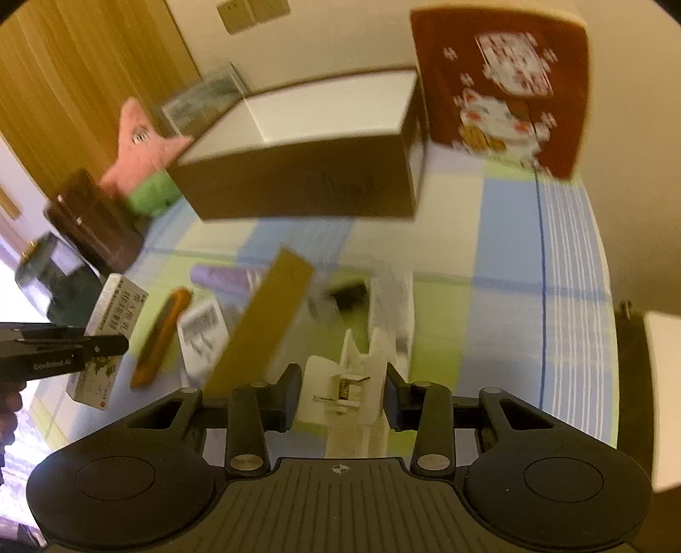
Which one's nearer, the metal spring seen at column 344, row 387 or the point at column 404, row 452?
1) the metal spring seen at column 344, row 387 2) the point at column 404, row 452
1)

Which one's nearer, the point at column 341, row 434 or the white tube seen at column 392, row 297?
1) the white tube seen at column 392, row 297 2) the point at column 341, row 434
2)

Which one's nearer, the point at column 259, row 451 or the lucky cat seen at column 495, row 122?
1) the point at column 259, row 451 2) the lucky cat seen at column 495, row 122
1)

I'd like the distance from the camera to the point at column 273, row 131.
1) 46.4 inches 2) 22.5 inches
2)

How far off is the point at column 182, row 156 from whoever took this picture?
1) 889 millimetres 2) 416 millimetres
2)

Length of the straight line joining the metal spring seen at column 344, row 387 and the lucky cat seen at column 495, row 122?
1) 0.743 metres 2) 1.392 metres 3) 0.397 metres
3)

